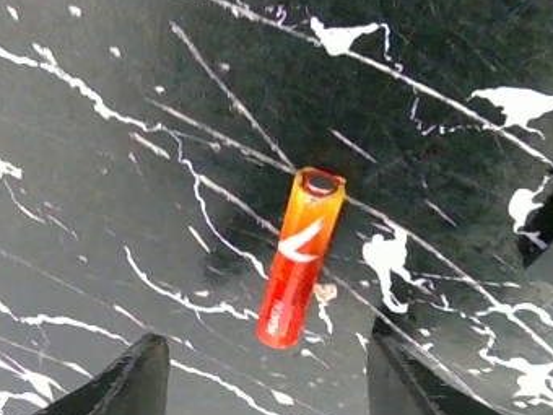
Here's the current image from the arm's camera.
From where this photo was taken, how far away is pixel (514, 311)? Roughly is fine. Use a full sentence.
The camera is separated from pixel (514, 311) by 13cm.
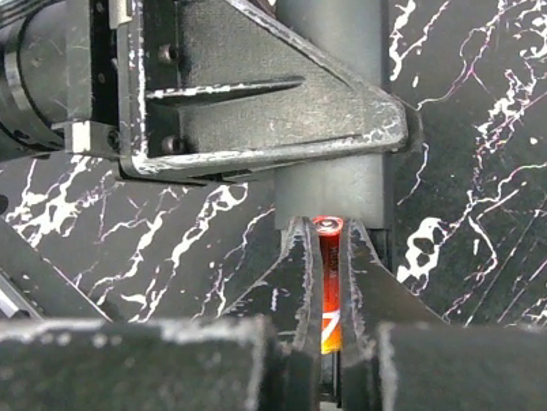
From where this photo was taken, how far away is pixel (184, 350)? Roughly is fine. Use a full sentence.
The camera is separated from pixel (184, 350) by 4cm.
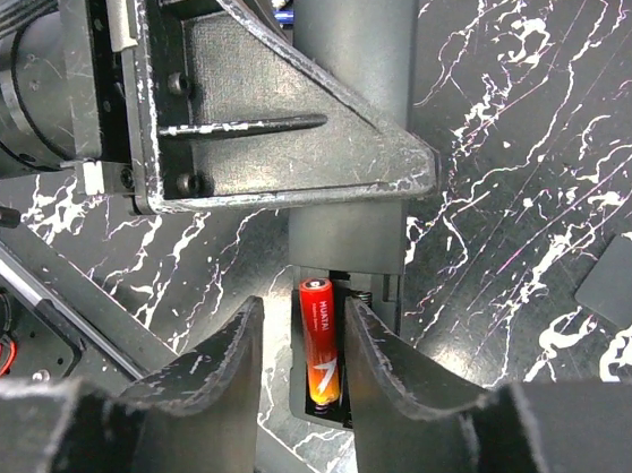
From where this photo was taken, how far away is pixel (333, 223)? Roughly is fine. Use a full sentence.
The camera is separated from pixel (333, 223) by 14cm.
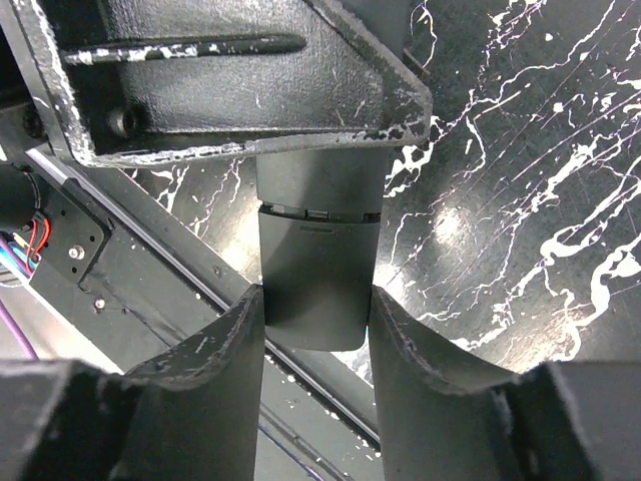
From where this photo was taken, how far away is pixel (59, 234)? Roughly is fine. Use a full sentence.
The camera is separated from pixel (59, 234) by 38cm.
